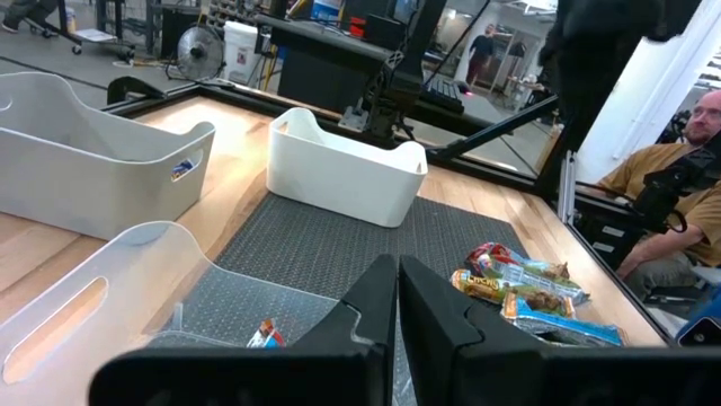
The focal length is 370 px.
[request] Estimate depth: the surface at (x=385, y=47). Report lengths in centimetres.
[reply] 119.7
[request] Depth estimate for the surface at (x=658, y=186), please. Report lengths in centimetres.
[reply] 76.1
[request] How far back from the surface at (x=252, y=329) is the surface at (x=150, y=220) along the optical axis? Report lengths in centimetres.
[reply] 6.1
[request] Determine whether the surface at (x=282, y=317) is located at a distance greater than 10 cm from the camera.
[reply] Yes
[request] Given 19 cm, is the surface at (x=437, y=256) nearer the camera than that?
[reply] No
[request] how far away is the surface at (x=194, y=173) from the camera in this shot
Report lengths in centimetres.
[reply] 36.3
